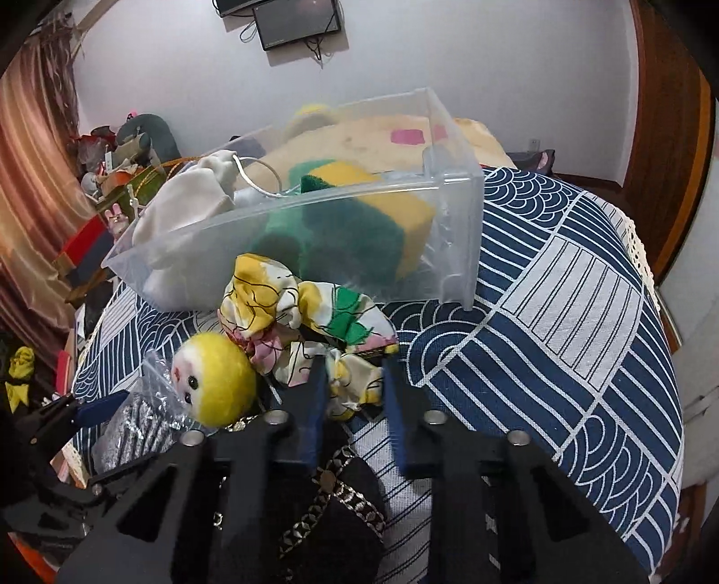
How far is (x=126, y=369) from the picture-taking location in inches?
7.08

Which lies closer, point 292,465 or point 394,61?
point 292,465

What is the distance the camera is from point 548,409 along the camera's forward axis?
3.67 inches

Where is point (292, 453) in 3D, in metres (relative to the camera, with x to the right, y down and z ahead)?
(-0.015, 0.041, 0.064)

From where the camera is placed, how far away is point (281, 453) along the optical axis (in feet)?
0.210

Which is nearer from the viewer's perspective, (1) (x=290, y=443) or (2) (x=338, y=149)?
(1) (x=290, y=443)

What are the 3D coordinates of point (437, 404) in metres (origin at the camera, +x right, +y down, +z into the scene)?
(0.038, 0.047, 0.114)

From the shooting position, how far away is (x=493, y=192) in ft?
0.588

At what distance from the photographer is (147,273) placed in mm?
153

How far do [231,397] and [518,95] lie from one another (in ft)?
5.708

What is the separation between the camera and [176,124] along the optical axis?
1202 millimetres

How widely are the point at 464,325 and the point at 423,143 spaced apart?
16.6 centimetres

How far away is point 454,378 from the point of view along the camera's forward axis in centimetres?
11.7

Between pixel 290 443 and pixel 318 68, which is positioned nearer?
pixel 290 443

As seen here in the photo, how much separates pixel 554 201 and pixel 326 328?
0.183 meters

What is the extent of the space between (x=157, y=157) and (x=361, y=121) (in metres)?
1.659

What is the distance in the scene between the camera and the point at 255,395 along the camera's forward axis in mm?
129
